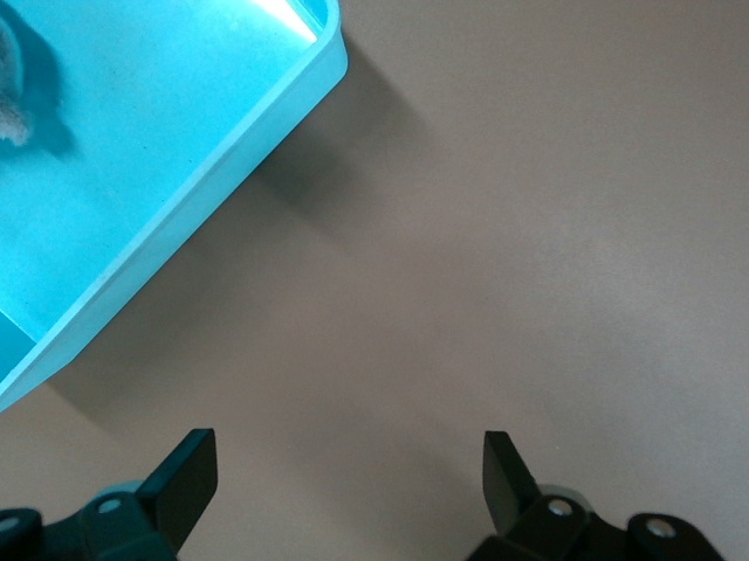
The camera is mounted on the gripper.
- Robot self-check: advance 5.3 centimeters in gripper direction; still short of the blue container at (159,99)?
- yes
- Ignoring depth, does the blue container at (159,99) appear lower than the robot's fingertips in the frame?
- No.
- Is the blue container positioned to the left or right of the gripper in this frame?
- Left, that's it.
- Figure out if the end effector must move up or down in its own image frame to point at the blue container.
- Up in the wrist-cam view.
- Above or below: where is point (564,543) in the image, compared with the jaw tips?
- In the image, point (564,543) is below the jaw tips.
